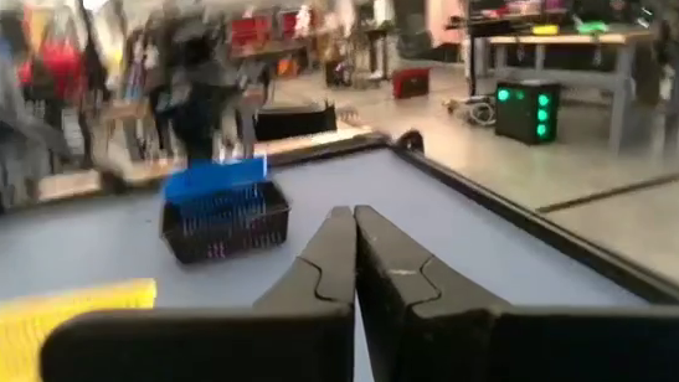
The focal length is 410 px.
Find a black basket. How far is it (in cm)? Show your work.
Location: (225, 223)
Opposite edges: (164, 238), (288, 209)
Size in the image = √((288 - 164)² + (238 - 209)²) = 127 px
Physical size ≈ 14.1 cm
Distance from the camera = focal length · physical size / size in the image = 410 · 14.1 / 127 = 45.5 cm
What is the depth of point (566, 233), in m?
0.42
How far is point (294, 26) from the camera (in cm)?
485.1
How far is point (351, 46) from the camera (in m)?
5.08
